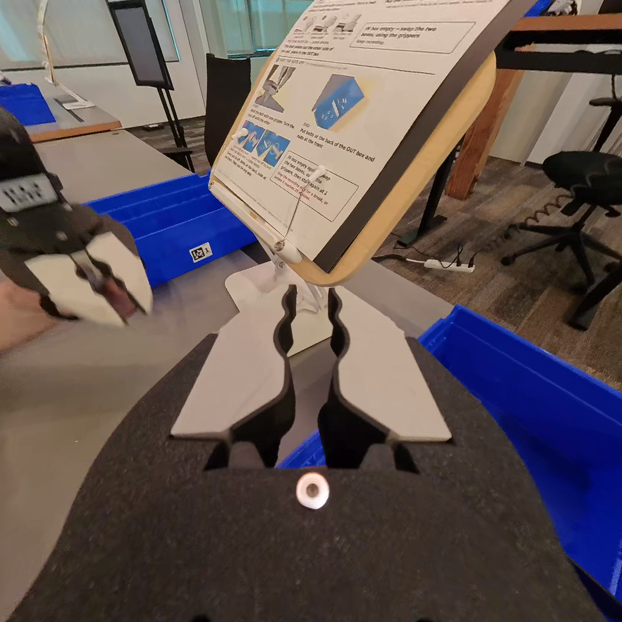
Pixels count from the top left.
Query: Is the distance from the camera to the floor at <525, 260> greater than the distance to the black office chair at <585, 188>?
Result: Yes
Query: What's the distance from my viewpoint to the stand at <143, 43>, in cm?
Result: Measured from the camera, the stand at <143, 43> is 133.1 cm away.
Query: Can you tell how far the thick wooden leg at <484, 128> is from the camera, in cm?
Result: Seen from the camera, the thick wooden leg at <484, 128> lies at a depth of 198.2 cm.
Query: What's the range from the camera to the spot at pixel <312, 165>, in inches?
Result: The distance from the camera to the spot at pixel <312, 165> is 11.2 in.
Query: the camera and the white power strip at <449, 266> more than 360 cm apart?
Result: No
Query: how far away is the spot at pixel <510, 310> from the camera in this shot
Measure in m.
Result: In this image, the depth of the spot at pixel <510, 310> is roughly 1.428 m.
